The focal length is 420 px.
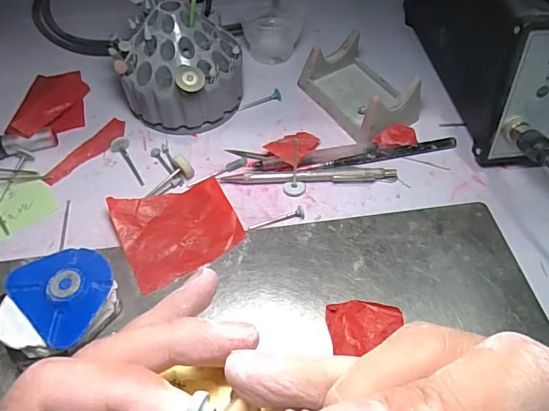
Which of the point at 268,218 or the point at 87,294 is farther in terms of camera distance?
the point at 268,218

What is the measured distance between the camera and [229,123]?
0.372 m

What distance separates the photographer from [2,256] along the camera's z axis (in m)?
0.295

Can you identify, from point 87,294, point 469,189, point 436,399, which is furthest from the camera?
point 469,189

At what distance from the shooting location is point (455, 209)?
0.323 meters

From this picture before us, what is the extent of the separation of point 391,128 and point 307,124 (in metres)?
0.073

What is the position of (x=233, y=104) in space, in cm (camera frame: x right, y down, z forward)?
(-3.6, -8.9, 36.9)

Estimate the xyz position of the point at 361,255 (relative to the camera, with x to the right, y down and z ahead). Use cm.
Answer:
(6.2, 3.6, 29.9)

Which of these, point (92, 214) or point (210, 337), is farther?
point (92, 214)

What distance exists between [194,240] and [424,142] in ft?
0.683

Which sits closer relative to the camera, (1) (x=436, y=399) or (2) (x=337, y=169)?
(1) (x=436, y=399)

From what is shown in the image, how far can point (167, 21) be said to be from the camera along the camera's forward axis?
0.319 meters

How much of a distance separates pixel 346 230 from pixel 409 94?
0.129 metres

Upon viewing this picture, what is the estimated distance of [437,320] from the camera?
0.273m

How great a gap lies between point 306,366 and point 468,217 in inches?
9.74

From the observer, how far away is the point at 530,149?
292mm

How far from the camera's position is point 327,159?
0.344 m

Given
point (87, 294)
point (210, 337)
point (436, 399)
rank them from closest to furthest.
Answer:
point (436, 399) < point (210, 337) < point (87, 294)

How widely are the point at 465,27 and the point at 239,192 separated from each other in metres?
0.232

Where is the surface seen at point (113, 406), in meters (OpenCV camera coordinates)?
(-0.041, 0.052, 0.108)

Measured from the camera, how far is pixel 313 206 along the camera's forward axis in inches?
12.78

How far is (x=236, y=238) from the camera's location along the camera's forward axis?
0.305 meters

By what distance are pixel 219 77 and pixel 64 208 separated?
15.7 centimetres
